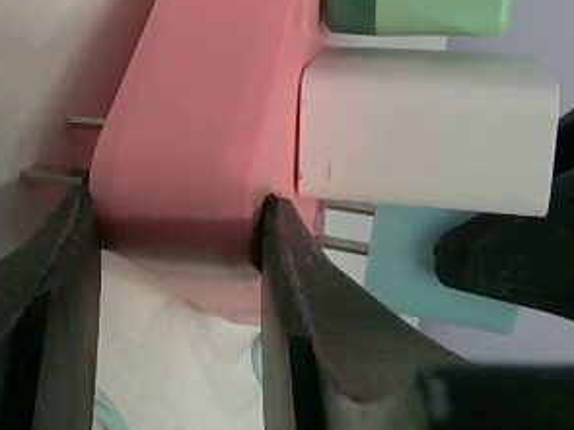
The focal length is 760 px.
1. Please tell me the depth of point 246,195 as seen from the camera. Use a full sentence.
The distance from the camera to point 246,195 is 13.4 centimeters.
2. What is the distance between point 246,195 and point 53,218, measured point to point? Use a full sentence.
Taking depth into account, point 246,195 and point 53,218 are 3.3 centimeters apart.
3. Along the viewing direction, how far away is point 72,242? Use a full sentence.
The distance between the lens and point 72,242 is 11.2 centimeters.
4. Which is nearest the camera out of point 281,176 and point 234,333? Use a full sentence.
In the comparison between point 281,176 and point 234,333, the closer to the camera is point 281,176.
5. How far off is point 143,76 from whoever took this picture? Use a full sentence.
From the lens, point 143,76 is about 14.5 centimeters away.
6. Which is the more distant of point 53,218 and point 144,74? Use a full sentence.
From the camera's viewpoint, the farther of point 53,218 and point 144,74 is point 144,74.
